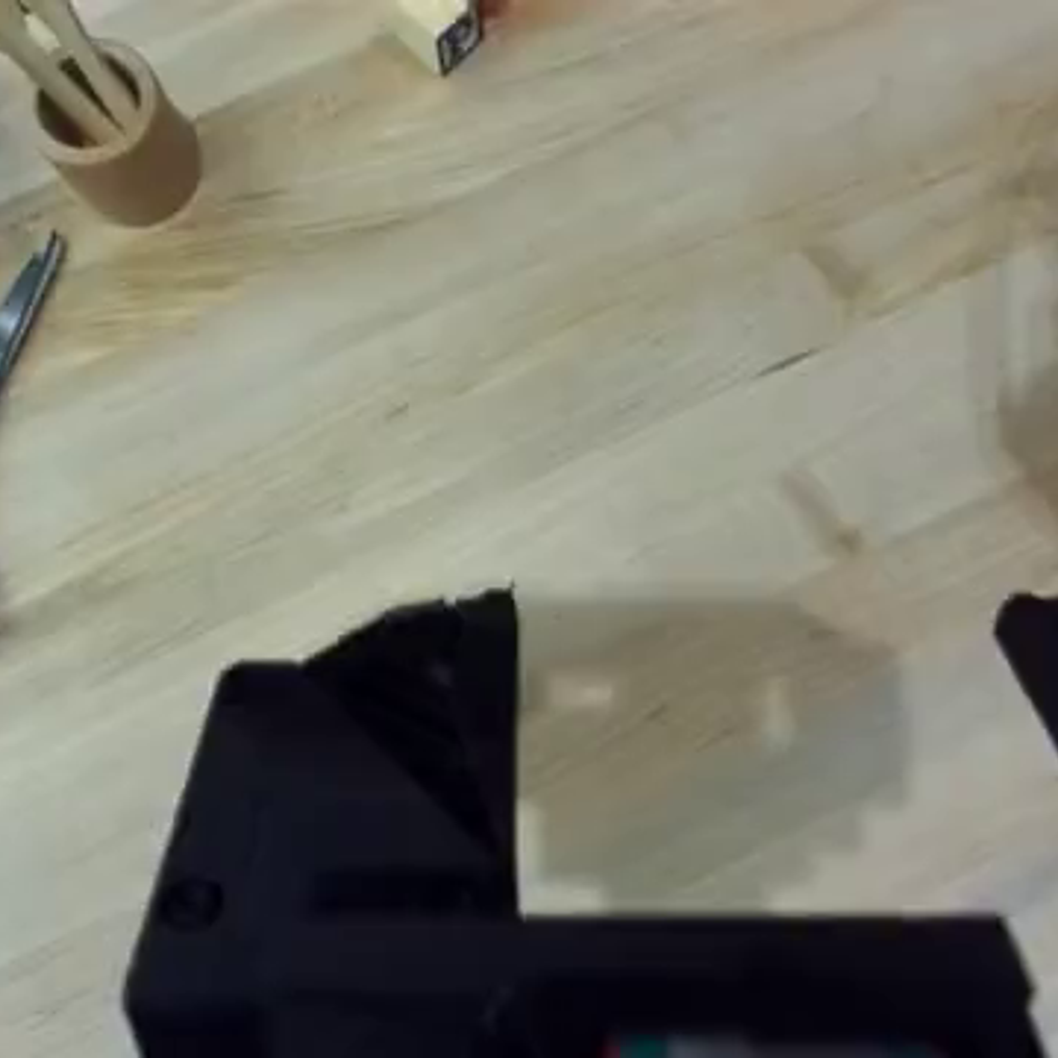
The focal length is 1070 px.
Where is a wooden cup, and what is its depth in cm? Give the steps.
Pixel: (130, 174)
Opposite edges: (69, 187), (170, 101)
Size in pixels = √((170 − 69)² + (187 − 101)²) = 133 px
True size ≈ 5.7 cm
Depth = focal length × true size / size in pixels = 1070 × 5.7 / 133 = 45.9 cm
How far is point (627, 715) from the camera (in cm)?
45.6
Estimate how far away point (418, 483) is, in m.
0.476
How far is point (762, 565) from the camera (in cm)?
46.6
